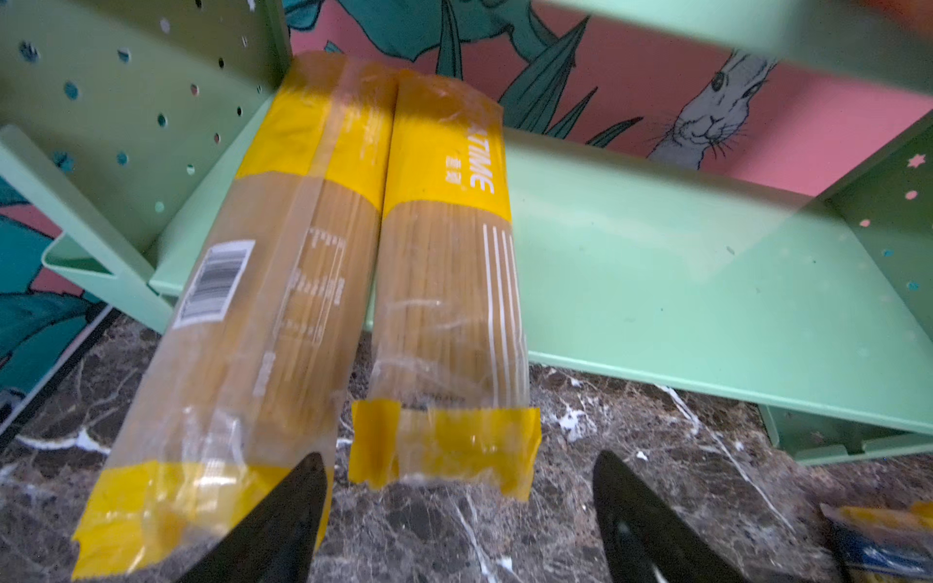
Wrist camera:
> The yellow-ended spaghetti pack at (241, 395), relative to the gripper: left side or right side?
left
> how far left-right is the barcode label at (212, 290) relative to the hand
10 centimeters to the left
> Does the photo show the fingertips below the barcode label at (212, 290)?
yes
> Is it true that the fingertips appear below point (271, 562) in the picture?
no
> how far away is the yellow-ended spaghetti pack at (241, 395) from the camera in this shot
around 12 centimeters
